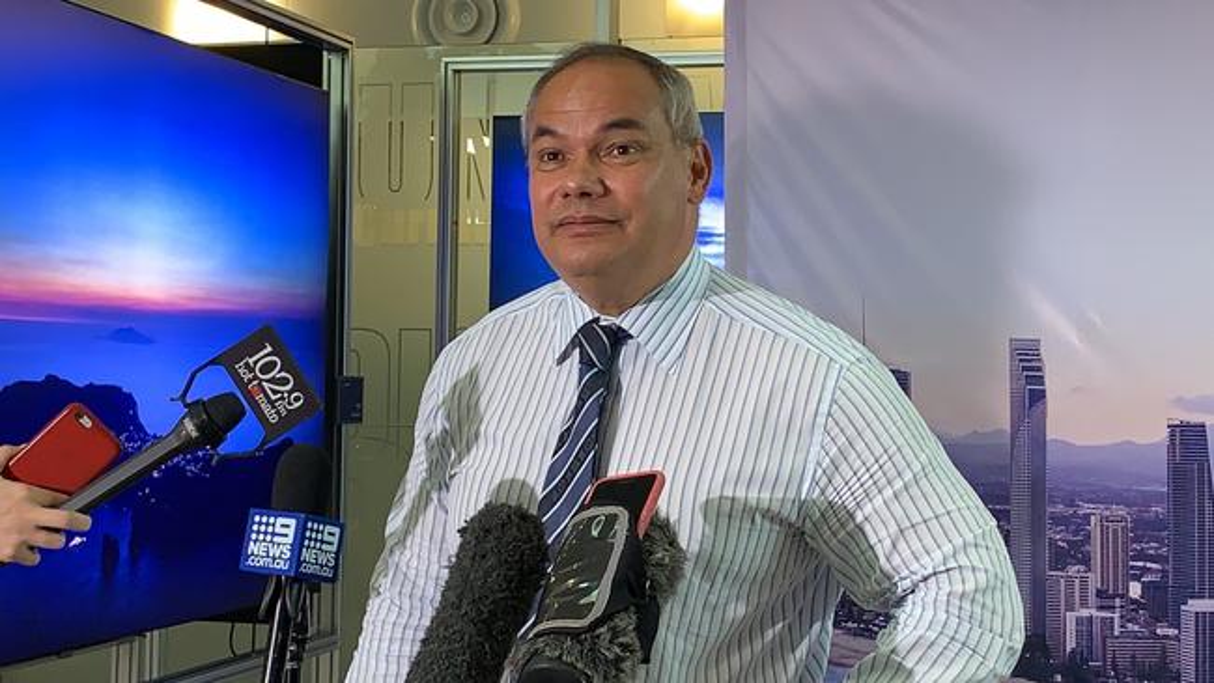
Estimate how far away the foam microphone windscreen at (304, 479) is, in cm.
175.1
